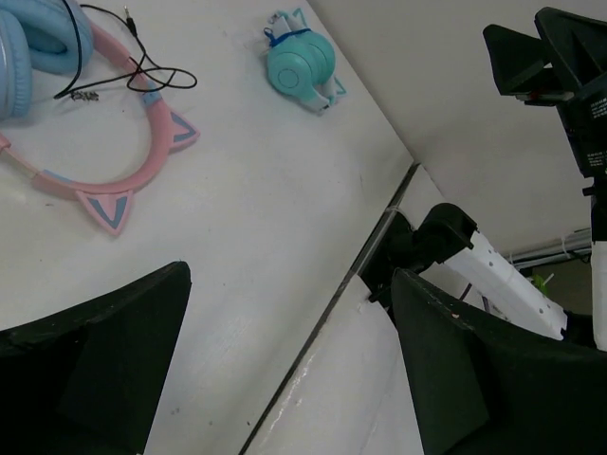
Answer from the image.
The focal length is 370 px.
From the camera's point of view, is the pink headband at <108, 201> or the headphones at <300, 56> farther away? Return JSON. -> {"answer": "headphones"}
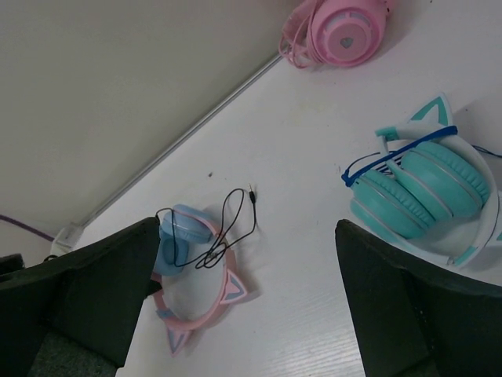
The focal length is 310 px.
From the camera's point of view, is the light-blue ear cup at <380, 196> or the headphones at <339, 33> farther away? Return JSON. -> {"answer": "headphones"}
